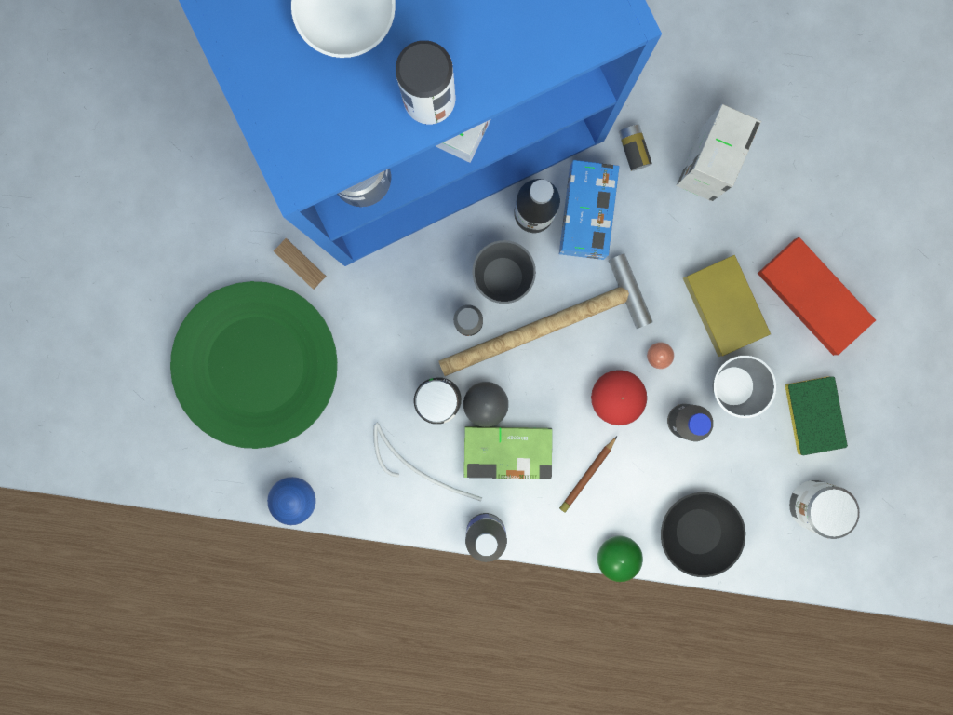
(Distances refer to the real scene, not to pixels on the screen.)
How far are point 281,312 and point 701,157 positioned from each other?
2.126 ft

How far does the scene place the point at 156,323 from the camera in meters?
1.91

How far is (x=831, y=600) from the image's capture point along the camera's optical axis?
6.229ft

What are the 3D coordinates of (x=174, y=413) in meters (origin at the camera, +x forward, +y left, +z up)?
(1.904, 0.450, -0.084)

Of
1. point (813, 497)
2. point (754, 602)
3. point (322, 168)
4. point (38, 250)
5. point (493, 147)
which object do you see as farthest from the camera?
point (754, 602)

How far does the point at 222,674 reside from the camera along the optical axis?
2720 millimetres

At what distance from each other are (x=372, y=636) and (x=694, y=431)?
1.19 metres

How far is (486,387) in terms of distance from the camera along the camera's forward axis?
184.8 centimetres

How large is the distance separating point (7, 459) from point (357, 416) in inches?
20.66

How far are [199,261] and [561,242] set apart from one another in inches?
21.23

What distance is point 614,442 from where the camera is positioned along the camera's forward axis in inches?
74.89

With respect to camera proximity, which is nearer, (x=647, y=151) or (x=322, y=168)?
(x=322, y=168)

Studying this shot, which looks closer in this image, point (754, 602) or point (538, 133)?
point (538, 133)

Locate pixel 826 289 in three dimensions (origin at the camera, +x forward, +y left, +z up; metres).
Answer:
(1.873, -0.513, 0.100)

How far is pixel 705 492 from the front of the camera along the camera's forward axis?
1.86m

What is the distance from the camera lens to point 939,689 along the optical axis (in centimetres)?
271.7

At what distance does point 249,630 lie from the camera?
272.1 centimetres
